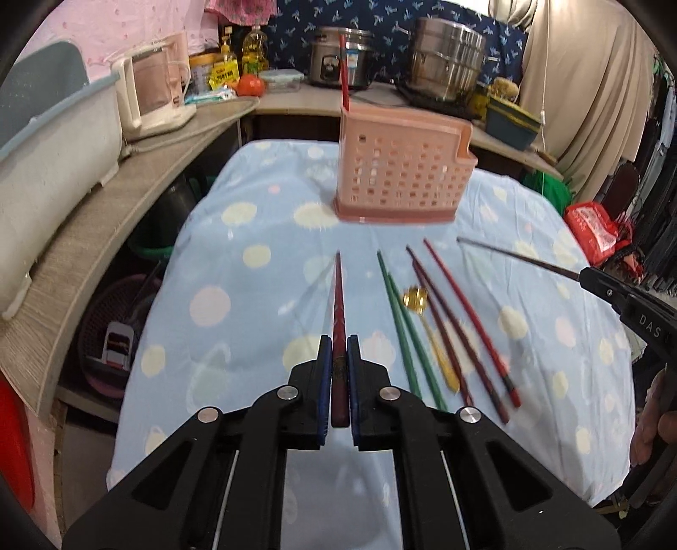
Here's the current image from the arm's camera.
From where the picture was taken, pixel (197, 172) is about 0.58 m away.
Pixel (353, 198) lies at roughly 0.33 m from the camera.
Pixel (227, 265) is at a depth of 0.28 m.
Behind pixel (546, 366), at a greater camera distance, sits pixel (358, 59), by 0.47 m.
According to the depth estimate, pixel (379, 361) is 0.23 m from the camera.
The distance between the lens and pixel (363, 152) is 0.27 m.
